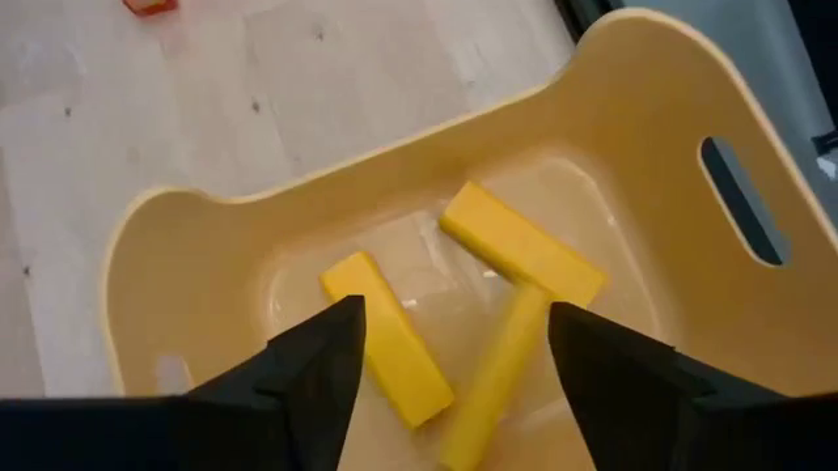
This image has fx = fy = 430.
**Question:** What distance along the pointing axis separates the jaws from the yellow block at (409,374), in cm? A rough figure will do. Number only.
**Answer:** 5

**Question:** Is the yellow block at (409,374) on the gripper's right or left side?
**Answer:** left

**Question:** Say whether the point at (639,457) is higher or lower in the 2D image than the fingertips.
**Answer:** lower

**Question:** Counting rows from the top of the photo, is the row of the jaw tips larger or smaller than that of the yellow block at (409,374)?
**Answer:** smaller

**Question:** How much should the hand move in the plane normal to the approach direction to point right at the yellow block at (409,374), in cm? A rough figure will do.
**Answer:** left 2 and down 6

